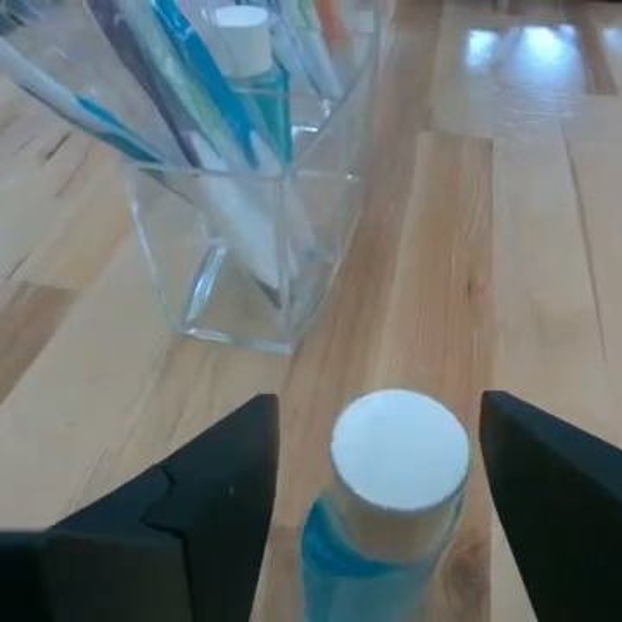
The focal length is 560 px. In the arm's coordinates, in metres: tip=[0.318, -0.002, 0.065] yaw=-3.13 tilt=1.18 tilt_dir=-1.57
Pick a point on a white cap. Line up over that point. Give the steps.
White cap: pixel (396, 465)
Going straight down, the gripper lands at: (368, 578)
Offset right in the picture ≈ 0.000 m
Offset up in the picture ≈ -0.019 m (measured parallel to the ground, though from here the point appears above the landing spot)
Picture right, in the arm's axes = (cos(yaw), sin(yaw)) = (cos(-3.13), sin(-3.13)) = (-1.000, -0.012)
Picture up, in the arm's axes = (-sin(yaw), cos(yaw)) = (0.012, -1.000)
Move = offset right × picture right + offset up × picture up = 0.000 × (-1.000, -0.012) + (-0.019) × (0.012, -1.000) = (0.000, 0.019) m
Target = tip + move = (0.318, -0.002) + (0.000, 0.019) = (0.318, 0.017) m
Length of the move = √(0.000² + 0.019²) = 0.019 m
Lined up before the move (within 0.02 m)? 0.019 < 0.02, so yes
